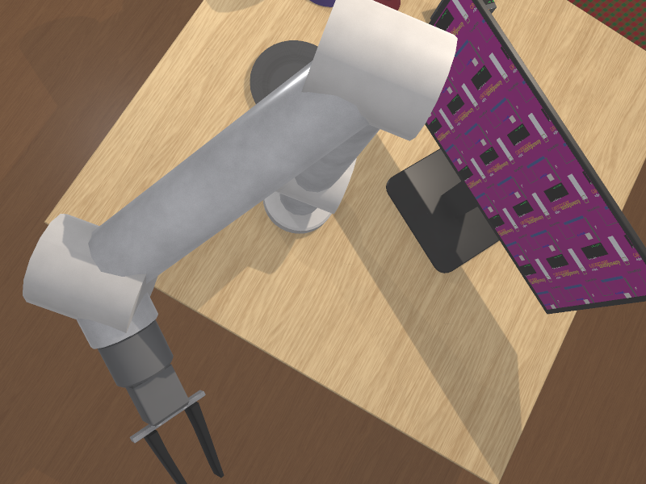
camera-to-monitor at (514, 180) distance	0.98 metres
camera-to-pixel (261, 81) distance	1.22 metres
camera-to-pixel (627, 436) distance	2.09 metres
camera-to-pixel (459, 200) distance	1.19 metres
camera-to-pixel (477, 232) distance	1.25 metres
